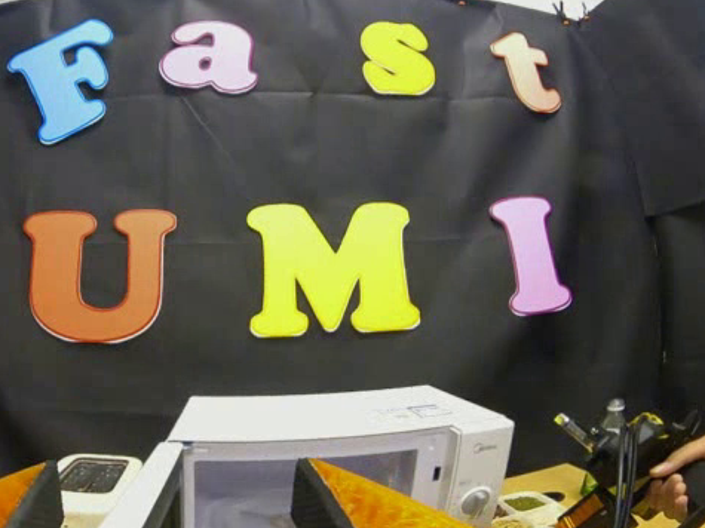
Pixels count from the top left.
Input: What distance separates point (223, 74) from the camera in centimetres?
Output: 92.2 centimetres
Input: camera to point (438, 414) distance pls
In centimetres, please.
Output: 55.8 centimetres
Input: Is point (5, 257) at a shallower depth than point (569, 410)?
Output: yes
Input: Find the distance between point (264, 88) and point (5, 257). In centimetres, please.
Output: 66.6 centimetres
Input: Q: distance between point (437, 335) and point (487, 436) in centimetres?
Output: 43.6 centimetres
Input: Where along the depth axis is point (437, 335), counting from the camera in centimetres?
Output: 92.0 centimetres
